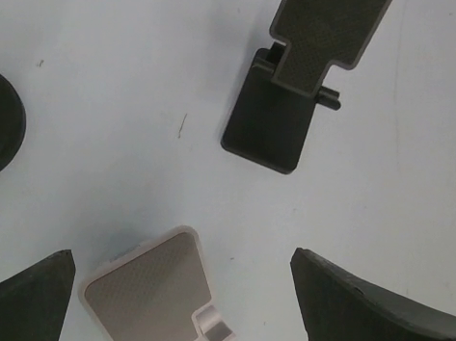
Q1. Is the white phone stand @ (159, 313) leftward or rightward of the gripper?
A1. left

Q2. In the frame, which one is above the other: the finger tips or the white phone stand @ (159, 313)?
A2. the finger tips

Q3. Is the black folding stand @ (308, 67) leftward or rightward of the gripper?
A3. right

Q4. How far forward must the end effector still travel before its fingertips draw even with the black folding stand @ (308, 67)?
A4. 16.8 centimetres

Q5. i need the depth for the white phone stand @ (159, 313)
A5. 20.3 centimetres

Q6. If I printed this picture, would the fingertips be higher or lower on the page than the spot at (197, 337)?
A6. higher

